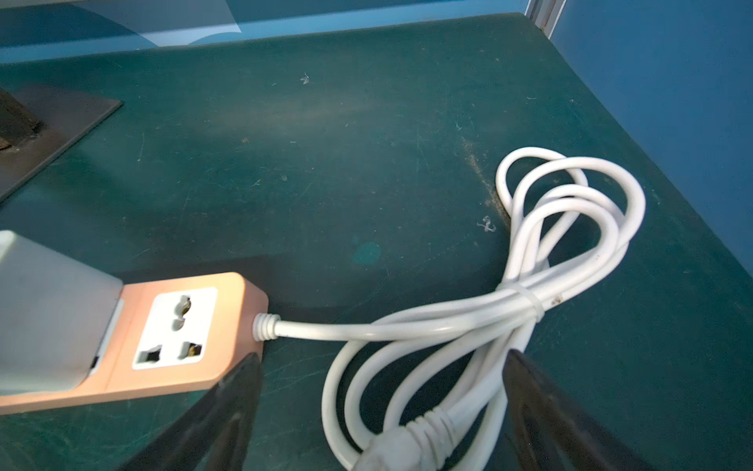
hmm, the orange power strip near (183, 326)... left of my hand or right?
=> left
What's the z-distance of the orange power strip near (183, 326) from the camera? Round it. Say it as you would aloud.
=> fourteen centimetres
